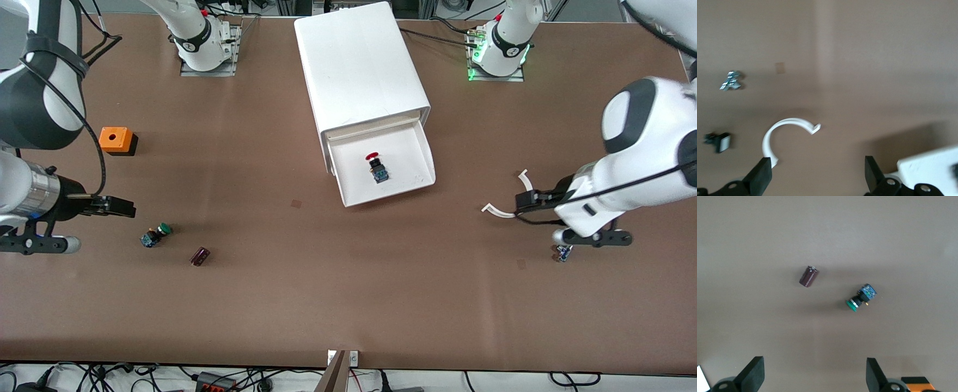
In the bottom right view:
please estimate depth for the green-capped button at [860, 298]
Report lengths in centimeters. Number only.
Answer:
46.8
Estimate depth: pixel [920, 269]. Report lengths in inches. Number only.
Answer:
18.2
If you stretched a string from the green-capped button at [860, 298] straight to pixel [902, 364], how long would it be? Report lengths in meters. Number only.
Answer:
0.257
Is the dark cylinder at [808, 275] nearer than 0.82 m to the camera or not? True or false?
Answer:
true
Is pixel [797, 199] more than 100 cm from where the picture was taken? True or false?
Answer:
false
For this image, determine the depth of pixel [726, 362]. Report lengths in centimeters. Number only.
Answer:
54.4
